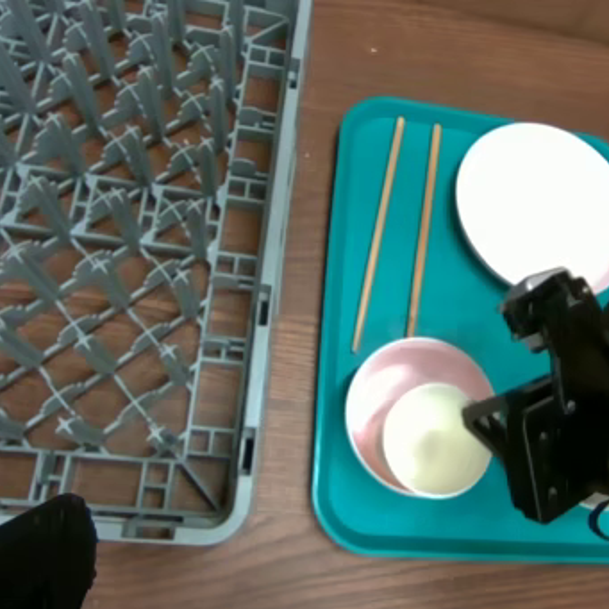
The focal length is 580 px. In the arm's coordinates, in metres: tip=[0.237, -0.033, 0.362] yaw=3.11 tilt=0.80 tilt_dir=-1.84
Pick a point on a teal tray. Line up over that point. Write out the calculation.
Teal tray: pixel (468, 527)
Where the gripper would land: (256, 515)
Offset right in the picture ~ 0.169 m
Offset up in the picture ~ -0.008 m
Picture right, in the arm's axes = (cos(yaw), sin(yaw)) = (cos(3.11), sin(3.11)) = (-1.000, 0.032)
Picture up, in the arm's axes = (-sin(yaw), cos(yaw)) = (-0.032, -1.000)
Move = offset right * picture right + offset up * picture up = 0.169 * (-1.000, 0.032) + (-0.008) * (-0.032, -1.000) = (-0.169, 0.013) m
Target = tip + move = (0.237, -0.033) + (-0.169, 0.013) = (0.068, -0.020) m
Length of the move = sqrt((-0.169)**2 + 0.013**2) = 0.169 m
Lined up before moving (within 0.02 m)? 0.169 >= 0.02, so no
